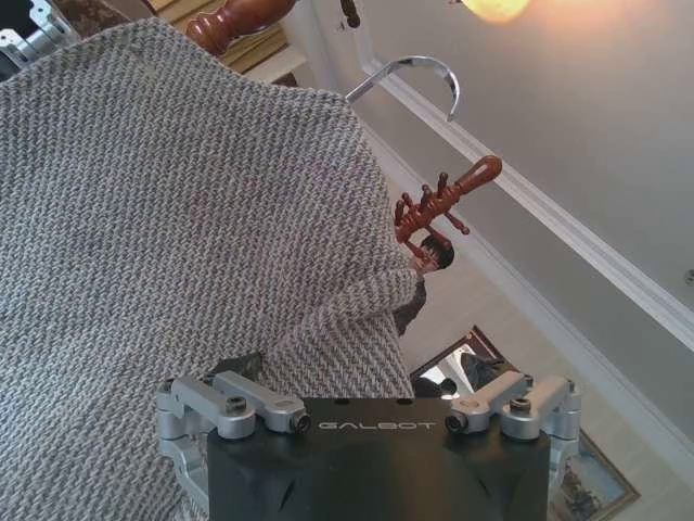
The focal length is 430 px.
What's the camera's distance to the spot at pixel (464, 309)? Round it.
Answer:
378 centimetres
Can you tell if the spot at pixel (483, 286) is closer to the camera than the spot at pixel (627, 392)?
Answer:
no
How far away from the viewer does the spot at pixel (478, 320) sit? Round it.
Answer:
370 centimetres
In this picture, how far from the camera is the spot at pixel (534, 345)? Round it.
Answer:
351 centimetres
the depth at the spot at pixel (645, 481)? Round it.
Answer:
290 centimetres
